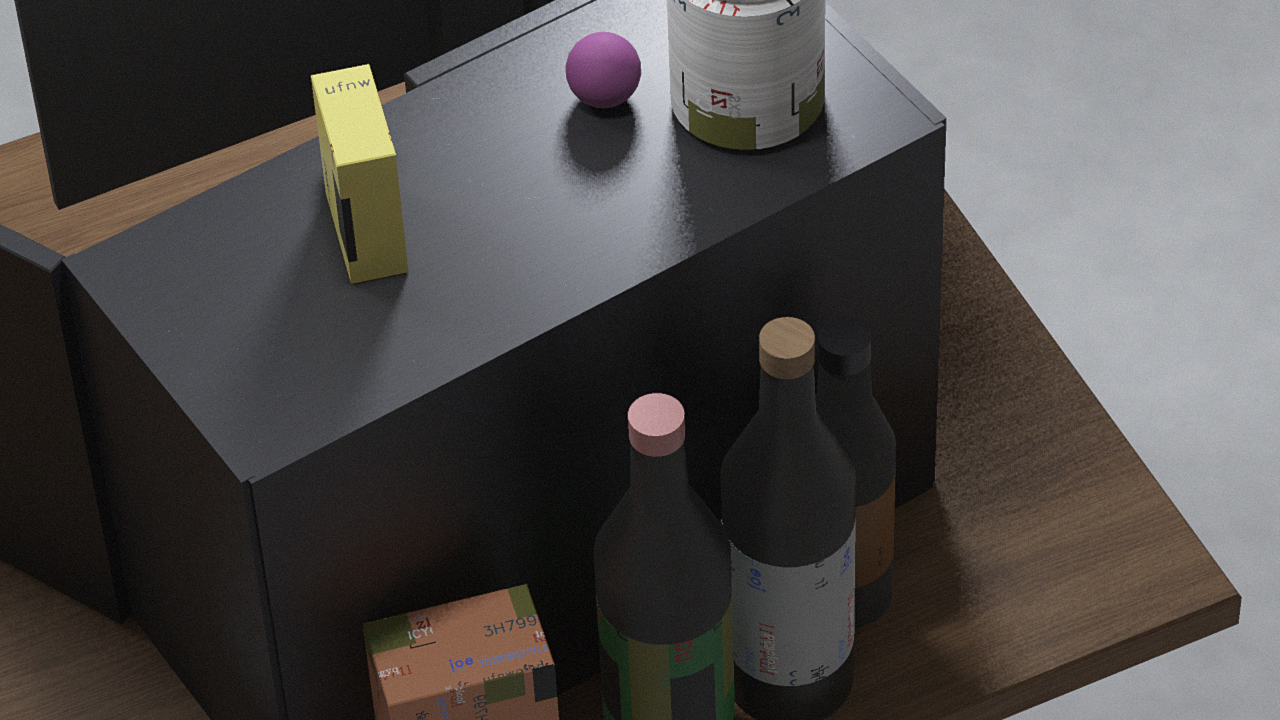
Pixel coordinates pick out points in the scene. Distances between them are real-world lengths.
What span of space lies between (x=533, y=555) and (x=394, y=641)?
109mm

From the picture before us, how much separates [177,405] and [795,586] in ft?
1.233

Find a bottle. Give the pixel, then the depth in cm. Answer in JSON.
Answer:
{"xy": [663, 584], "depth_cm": 228.0}

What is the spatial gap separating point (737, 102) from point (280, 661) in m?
0.397

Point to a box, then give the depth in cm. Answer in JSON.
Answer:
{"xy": [360, 173], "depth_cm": 221.1}

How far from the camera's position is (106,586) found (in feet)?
8.197

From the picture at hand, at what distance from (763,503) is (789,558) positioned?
1.67 inches

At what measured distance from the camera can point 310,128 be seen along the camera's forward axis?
280.0 cm

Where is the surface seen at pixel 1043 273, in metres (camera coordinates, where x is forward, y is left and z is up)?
(3.559, -0.344, 0.074)

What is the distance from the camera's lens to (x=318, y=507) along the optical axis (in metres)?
2.227

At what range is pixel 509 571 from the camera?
7.768 ft

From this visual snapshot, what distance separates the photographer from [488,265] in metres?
2.279

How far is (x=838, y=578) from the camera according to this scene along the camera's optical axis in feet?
7.783

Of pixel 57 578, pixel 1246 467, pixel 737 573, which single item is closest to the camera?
pixel 737 573

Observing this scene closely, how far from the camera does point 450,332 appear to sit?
2247 millimetres

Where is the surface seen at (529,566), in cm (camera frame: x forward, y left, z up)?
(237.6, 6.3, -11.7)

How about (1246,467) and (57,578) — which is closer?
(57,578)

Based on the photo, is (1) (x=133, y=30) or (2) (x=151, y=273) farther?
(1) (x=133, y=30)

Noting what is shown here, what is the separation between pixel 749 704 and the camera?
8.058 ft
